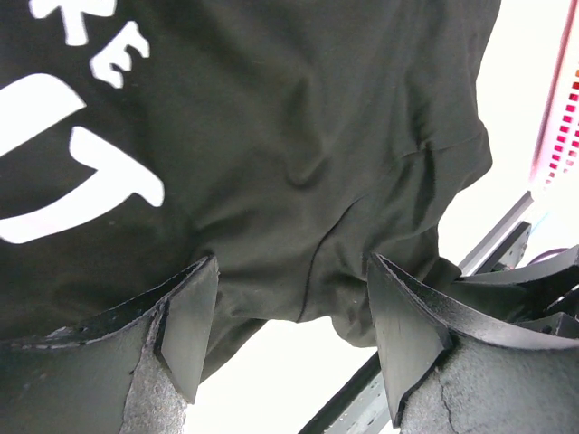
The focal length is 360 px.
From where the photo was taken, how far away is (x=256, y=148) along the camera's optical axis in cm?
14.7

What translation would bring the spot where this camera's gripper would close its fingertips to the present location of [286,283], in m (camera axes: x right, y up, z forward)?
(-0.003, -0.016, 0.040)

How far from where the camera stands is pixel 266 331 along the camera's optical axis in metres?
0.201

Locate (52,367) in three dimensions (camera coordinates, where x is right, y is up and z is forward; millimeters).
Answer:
(-34, -21, 49)

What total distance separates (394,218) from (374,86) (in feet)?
0.299

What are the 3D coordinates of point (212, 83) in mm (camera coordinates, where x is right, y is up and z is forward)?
(-29, 47, 123)

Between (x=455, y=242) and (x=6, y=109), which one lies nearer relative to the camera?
(x=6, y=109)

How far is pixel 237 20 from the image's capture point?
120 millimetres

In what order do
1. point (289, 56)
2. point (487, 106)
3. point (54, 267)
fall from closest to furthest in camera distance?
point (54, 267)
point (289, 56)
point (487, 106)

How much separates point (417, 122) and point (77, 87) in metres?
0.172

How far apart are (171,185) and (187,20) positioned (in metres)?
0.055

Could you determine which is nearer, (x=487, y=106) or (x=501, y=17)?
(x=501, y=17)

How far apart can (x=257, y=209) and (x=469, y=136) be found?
141mm

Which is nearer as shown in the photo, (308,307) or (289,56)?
(289,56)

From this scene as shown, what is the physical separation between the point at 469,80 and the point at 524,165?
0.203 m

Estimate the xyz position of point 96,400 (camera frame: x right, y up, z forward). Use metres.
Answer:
(-0.034, -0.032, 0.061)

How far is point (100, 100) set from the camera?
10.2 cm

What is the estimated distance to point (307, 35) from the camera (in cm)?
14.0

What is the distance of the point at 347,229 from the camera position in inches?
8.28

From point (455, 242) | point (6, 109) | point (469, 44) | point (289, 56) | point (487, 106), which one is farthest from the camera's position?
point (455, 242)

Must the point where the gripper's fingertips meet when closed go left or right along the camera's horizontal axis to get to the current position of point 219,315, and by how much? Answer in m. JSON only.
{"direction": "left", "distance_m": 0.034}

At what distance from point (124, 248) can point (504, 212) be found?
0.391 m

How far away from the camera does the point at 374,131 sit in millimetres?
190

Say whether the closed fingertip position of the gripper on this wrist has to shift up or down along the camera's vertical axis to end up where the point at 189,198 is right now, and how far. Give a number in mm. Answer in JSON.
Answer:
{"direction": "up", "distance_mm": 26}

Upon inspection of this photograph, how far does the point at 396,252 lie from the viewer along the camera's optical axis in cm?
24.5

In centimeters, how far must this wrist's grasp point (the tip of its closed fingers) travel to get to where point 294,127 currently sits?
5.8

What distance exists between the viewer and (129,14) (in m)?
0.098
